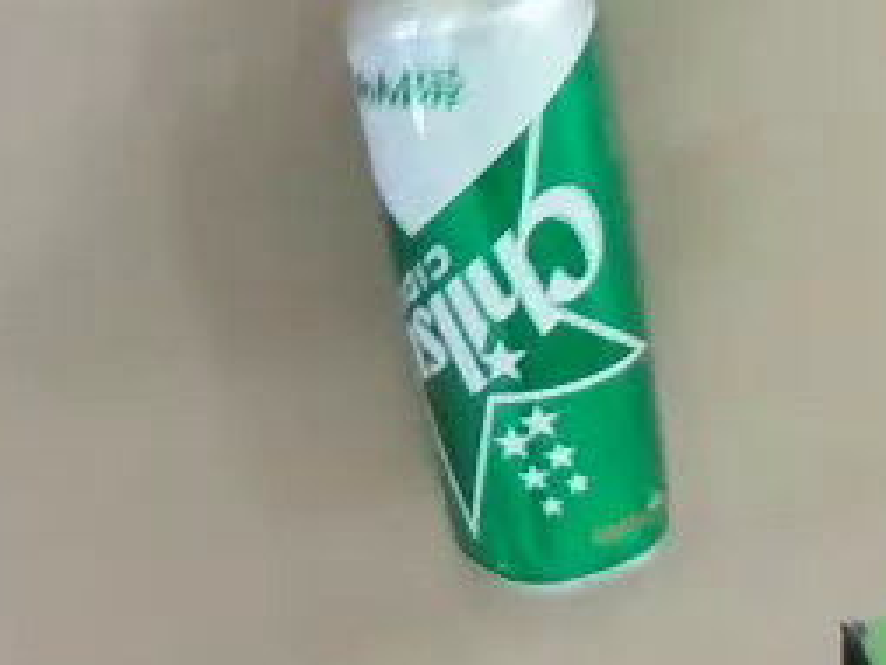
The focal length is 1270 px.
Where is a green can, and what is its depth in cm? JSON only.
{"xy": [502, 278], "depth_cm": 24.2}
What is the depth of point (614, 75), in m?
0.271
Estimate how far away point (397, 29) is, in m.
0.230
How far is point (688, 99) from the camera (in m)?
0.276
